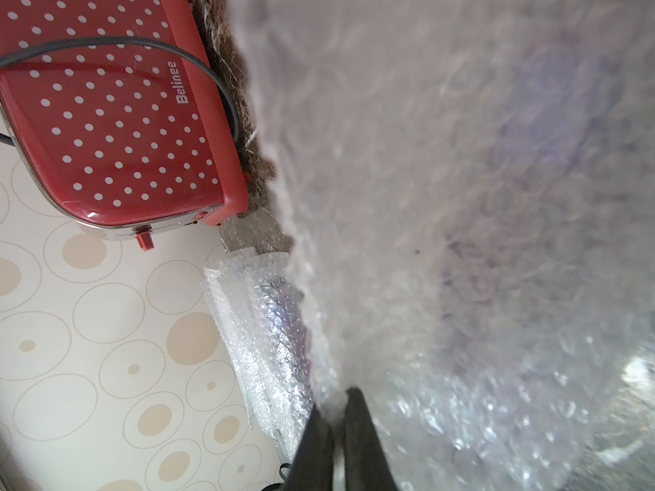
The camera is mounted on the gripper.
1. which way would the red toaster have to go, left or right, to be in the middle of the frame horizontally?
Right
2. Is the end effector positioned to the left of the brand name?
No
